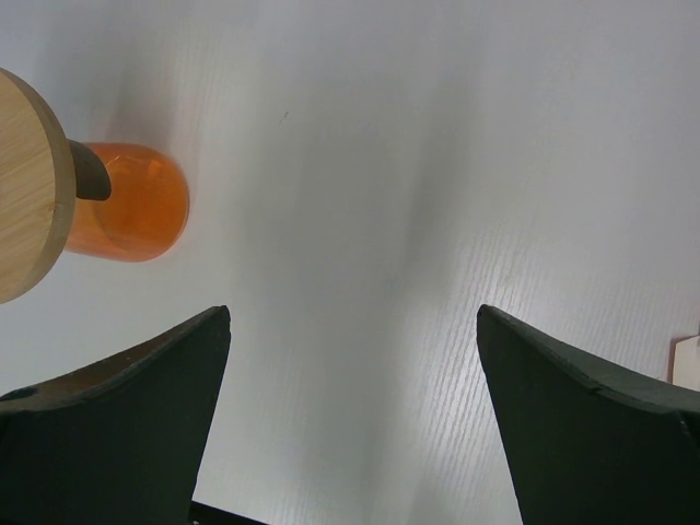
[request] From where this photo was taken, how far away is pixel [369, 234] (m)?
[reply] Roughly 0.309 m.
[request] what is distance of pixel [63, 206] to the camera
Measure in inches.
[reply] Roughly 7.7 in.
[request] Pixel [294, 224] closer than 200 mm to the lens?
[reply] No.
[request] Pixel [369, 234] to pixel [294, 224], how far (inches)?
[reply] Roughly 2.2 in.
